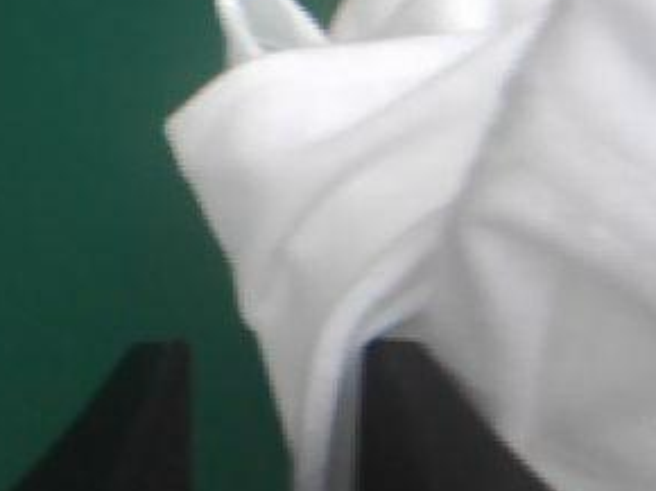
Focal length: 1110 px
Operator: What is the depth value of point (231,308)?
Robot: Around 0.217 m.
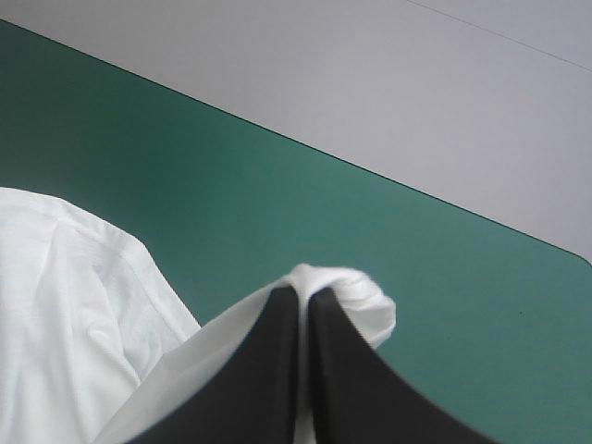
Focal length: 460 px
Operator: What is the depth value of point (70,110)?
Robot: Around 0.547 m.
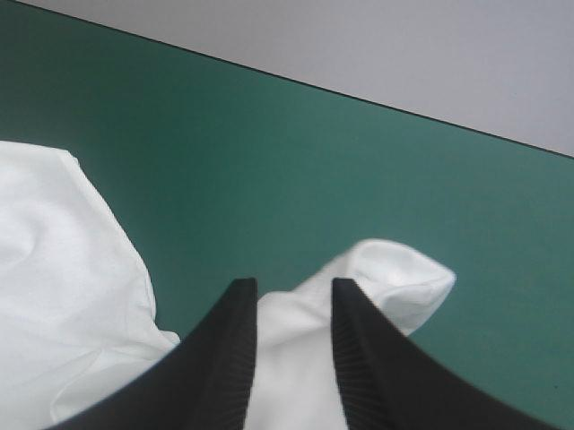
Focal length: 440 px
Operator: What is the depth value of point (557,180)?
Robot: Around 0.324 m.
